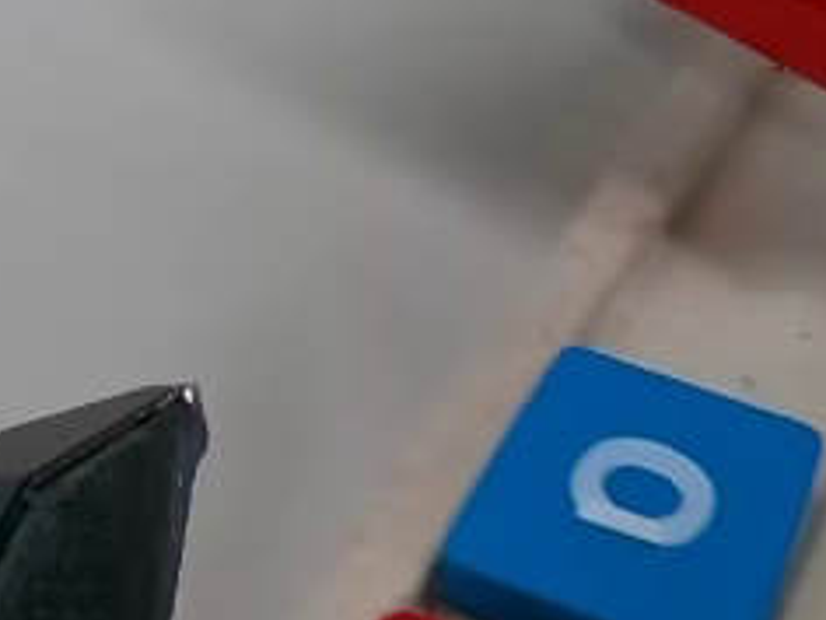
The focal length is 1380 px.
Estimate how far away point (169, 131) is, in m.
0.175
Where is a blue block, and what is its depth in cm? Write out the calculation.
Pixel: (624, 530)
Opposite edges: (490, 461), (783, 578)
Size in pixels = √((783 − 490)² + (578 − 461)²) = 315 px
Real size ≈ 2.9 cm
Depth = focal length × real size ÷ size in pixels = 1380 × 2.9 ÷ 315 = 12.7 cm
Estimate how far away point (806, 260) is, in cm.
15.9
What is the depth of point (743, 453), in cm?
13.0
